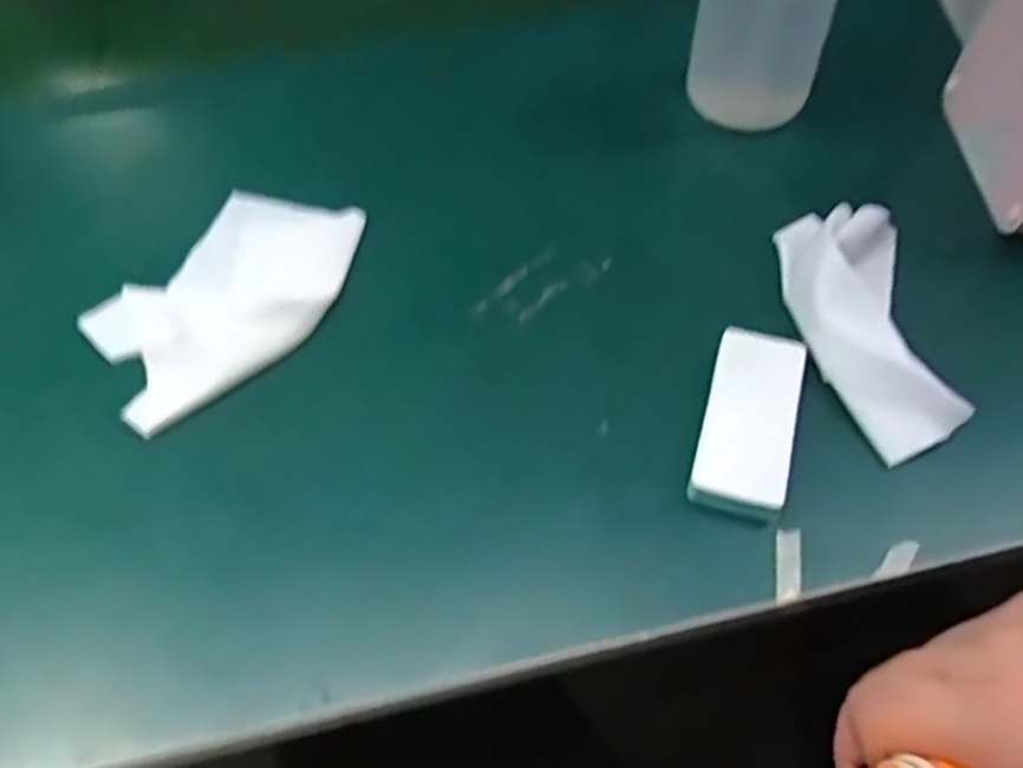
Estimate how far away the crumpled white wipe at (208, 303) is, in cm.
44.2
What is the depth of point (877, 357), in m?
0.390
